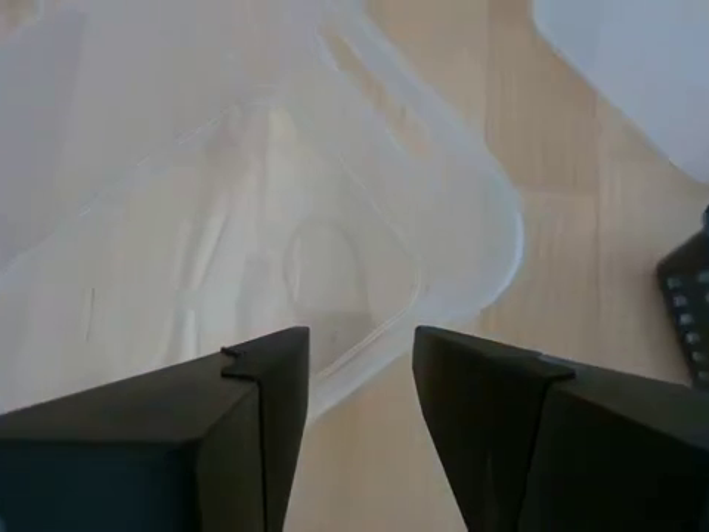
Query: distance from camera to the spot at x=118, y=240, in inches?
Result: about 7.7 inches
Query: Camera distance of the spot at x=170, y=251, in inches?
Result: about 7.7 inches
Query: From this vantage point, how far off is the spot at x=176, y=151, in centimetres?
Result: about 20.6 centimetres
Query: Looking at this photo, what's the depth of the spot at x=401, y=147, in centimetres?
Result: about 21.0 centimetres
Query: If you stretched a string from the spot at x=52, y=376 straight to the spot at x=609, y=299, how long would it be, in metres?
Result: about 0.225 metres
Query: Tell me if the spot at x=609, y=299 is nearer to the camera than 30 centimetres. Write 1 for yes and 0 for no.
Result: 1
